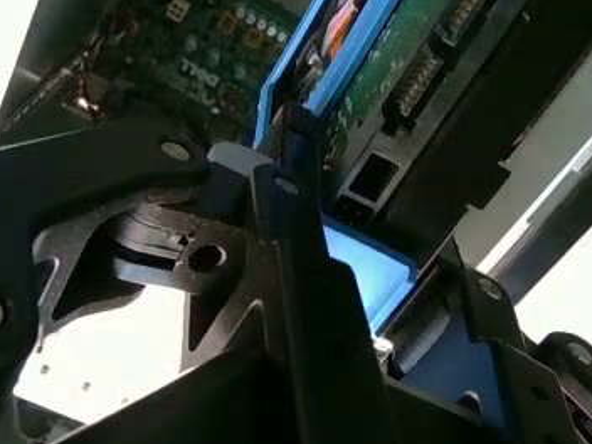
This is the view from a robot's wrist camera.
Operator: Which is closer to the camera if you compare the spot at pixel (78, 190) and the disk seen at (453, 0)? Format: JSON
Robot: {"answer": "spot at pixel (78, 190)"}
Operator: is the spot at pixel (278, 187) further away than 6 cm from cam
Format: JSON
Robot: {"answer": true}
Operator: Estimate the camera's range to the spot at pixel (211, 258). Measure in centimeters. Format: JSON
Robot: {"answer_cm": 11.4}
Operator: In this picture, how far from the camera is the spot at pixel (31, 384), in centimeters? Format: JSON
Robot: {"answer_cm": 61.6}
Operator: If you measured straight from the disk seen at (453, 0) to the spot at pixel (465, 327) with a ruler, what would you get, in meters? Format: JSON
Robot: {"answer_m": 0.057}
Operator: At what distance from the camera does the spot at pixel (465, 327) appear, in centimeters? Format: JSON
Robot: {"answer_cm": 11.7}
